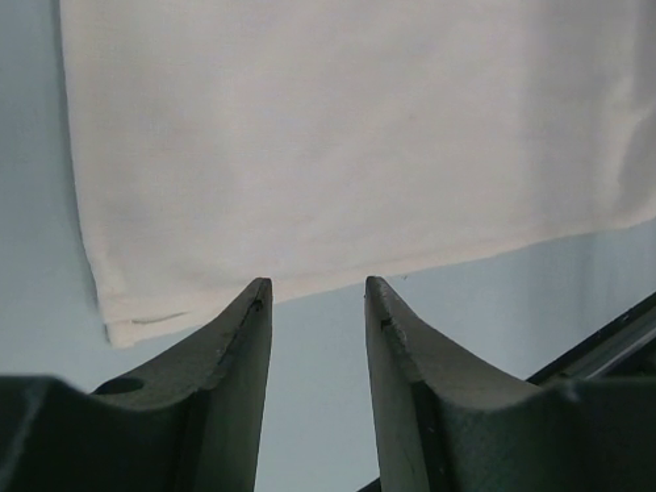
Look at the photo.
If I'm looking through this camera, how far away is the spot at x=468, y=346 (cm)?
Around 36.9 centimeters.
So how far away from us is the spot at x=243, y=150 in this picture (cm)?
Around 24.1 centimeters.
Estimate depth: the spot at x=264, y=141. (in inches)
Around 9.7 inches.
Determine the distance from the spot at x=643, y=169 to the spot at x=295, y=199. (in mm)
Around 328 millimeters.
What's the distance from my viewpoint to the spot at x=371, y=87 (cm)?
Around 26.8 centimeters.
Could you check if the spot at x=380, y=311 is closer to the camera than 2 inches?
No.
